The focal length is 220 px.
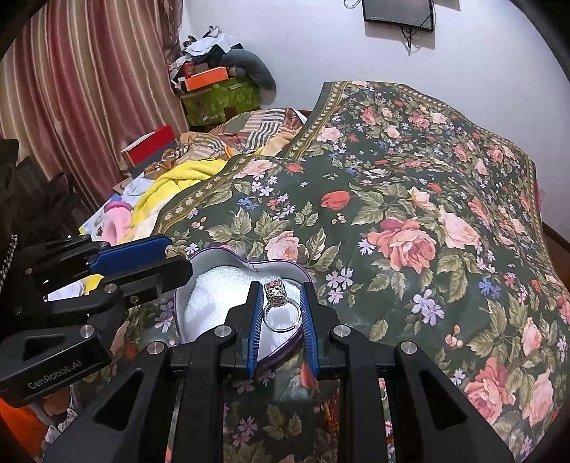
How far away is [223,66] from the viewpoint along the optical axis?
1.09 metres

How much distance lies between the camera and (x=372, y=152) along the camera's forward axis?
424mm

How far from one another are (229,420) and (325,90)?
2.254ft

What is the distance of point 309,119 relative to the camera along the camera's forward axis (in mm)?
511

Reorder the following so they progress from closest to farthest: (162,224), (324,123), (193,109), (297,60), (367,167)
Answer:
(162,224) → (367,167) → (324,123) → (297,60) → (193,109)

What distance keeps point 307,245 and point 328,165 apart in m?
0.13

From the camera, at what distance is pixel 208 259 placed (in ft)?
0.55

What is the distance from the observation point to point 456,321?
114 mm

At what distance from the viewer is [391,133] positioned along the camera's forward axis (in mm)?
451

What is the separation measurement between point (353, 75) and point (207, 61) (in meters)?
0.94

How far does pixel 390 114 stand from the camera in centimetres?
46.7

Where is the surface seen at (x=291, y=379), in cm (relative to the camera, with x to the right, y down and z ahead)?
(1.0, 9.9, 12.7)

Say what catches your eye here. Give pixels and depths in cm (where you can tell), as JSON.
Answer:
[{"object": "silver stone-set ring", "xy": [280, 310]}, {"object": "dark floral bedspread", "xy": [410, 199], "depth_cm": 19.3}, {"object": "purple heart-shaped tin", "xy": [214, 303], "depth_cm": 15.1}]

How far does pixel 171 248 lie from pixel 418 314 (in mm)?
178

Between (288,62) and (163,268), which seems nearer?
(163,268)

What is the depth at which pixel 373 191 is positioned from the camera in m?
0.20

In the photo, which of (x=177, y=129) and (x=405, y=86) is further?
(x=177, y=129)

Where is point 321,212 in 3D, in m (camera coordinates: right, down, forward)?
(0.042, -0.022, 0.207)
